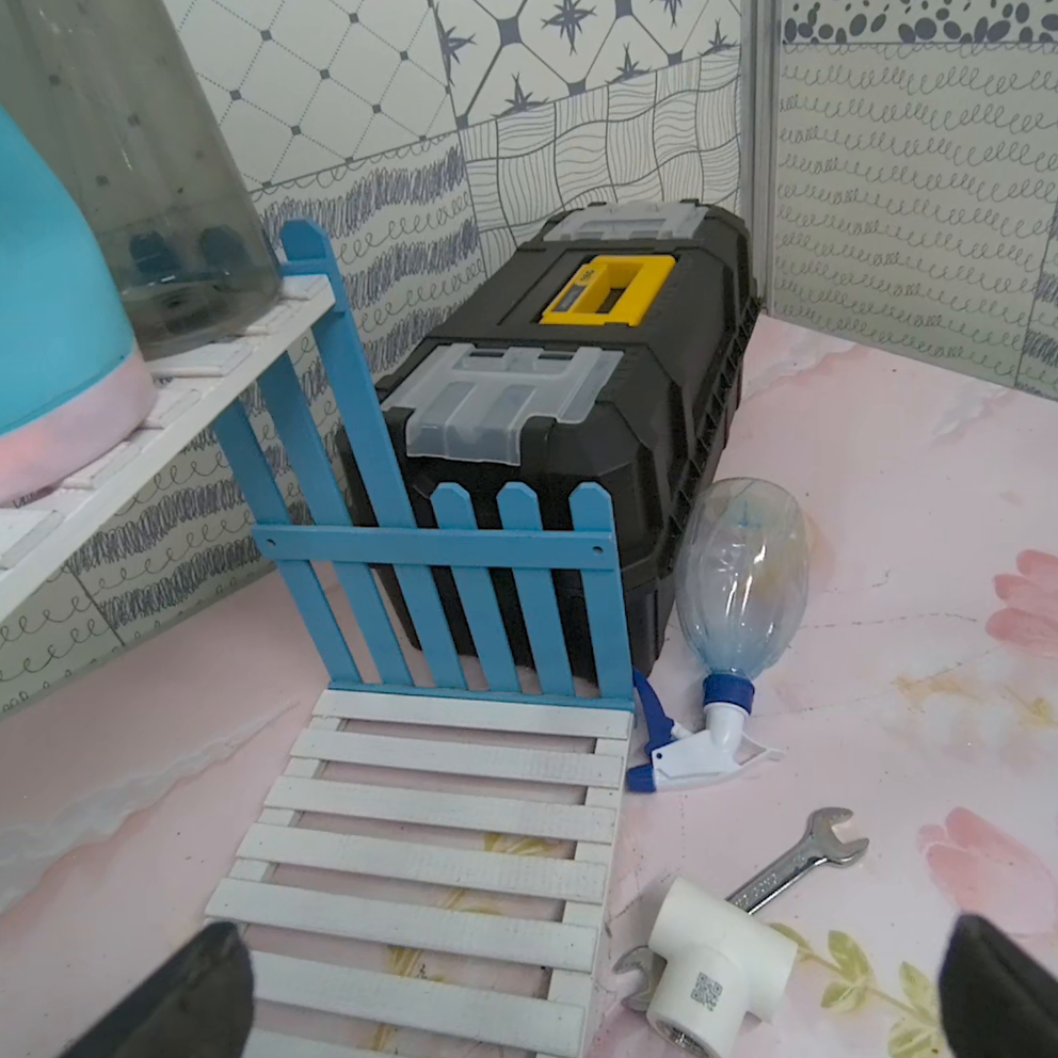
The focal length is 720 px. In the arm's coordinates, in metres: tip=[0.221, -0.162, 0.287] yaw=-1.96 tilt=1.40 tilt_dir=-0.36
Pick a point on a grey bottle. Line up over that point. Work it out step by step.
Grey bottle: at (107, 118)
Where the gripper would land: below the picture
Offset right in the picture ≈ -0.138 m
Offset up in the picture ≈ 0.206 m
Picture right, in the arm's axes = (cos(yaw), sin(yaw)) = (cos(-1.96), sin(-1.96)) = (-0.379, -0.925)
Picture up, in the arm's axes = (-sin(yaw), cos(yaw)) = (0.925, -0.379)
Move = offset right · picture right + offset up · picture up = -0.138 · (-0.379, -0.925) + 0.206 · (0.925, -0.379) = (0.243, 0.050) m
Target = tip + move = (0.221, -0.162) + (0.243, 0.050) = (0.464, -0.112) m
Distance to move = √(0.243² + 0.050²) = 0.248 m
Lined up already (within 0.02 m)? 0.248 ≥ 0.02, so no
